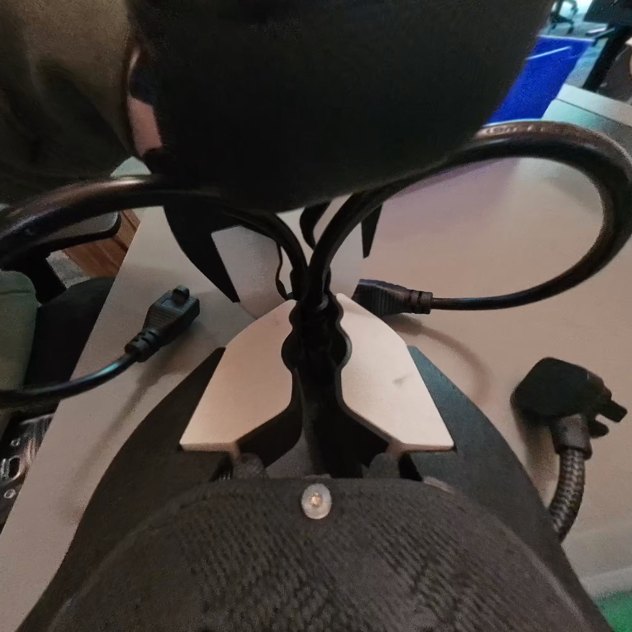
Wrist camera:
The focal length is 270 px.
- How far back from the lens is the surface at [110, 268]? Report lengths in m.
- 0.856 metres
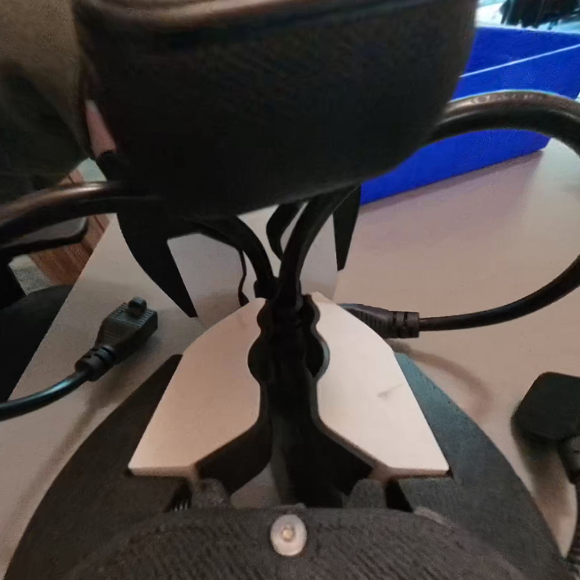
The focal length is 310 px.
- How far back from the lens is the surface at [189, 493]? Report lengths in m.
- 0.059 metres
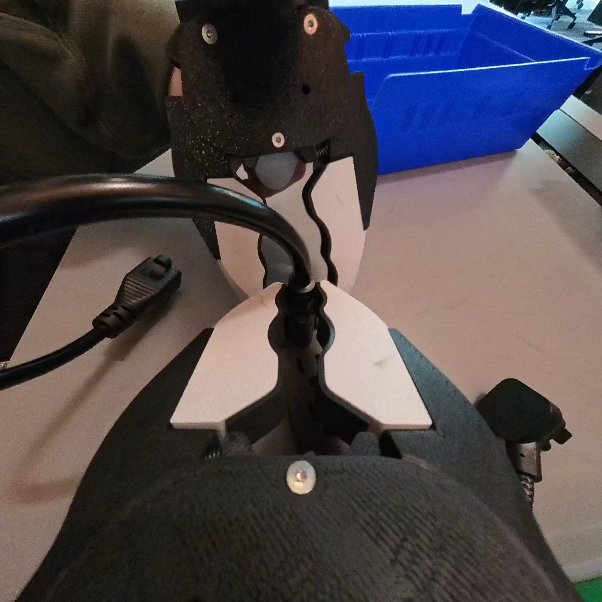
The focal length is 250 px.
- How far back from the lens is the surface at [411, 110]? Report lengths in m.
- 0.246 metres
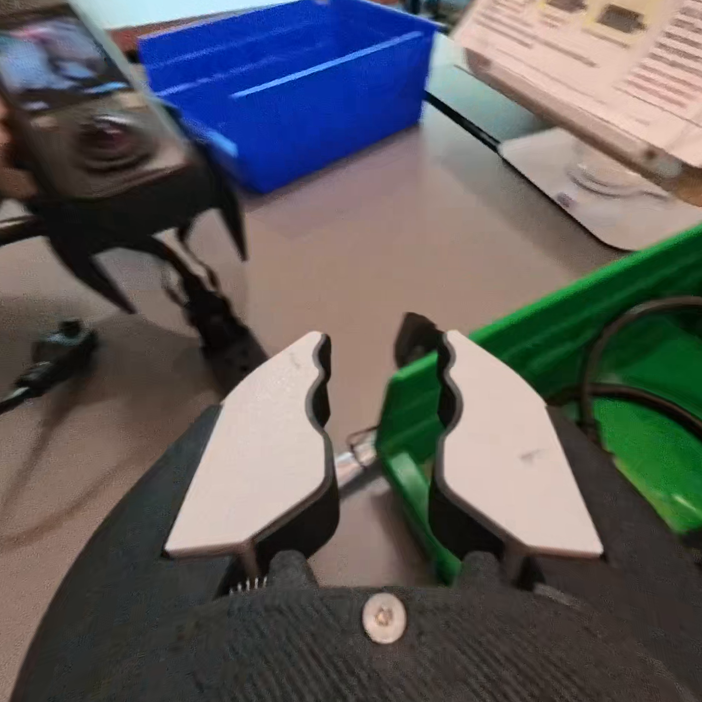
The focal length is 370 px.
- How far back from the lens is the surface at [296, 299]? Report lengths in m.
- 0.341 metres
